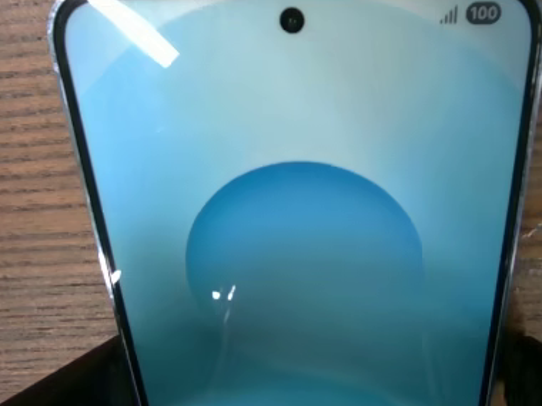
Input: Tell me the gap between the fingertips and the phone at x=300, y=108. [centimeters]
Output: Roughly 5.4 centimeters
